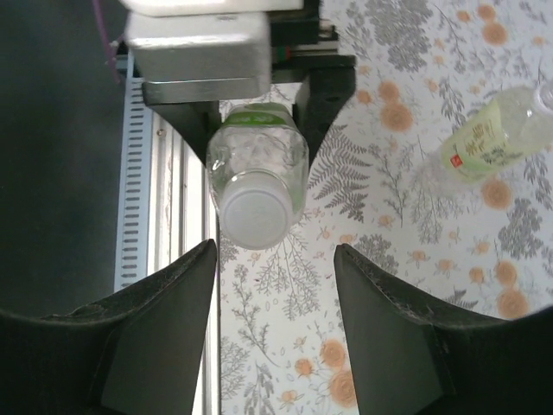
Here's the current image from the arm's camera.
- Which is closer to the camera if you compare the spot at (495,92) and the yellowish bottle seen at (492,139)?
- the yellowish bottle seen at (492,139)
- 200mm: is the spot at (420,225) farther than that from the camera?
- yes
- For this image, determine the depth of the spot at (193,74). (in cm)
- 10.6cm
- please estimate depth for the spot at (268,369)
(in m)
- 0.406m
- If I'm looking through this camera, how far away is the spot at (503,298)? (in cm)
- 43.1cm
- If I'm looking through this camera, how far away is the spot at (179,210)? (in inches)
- 17.7in
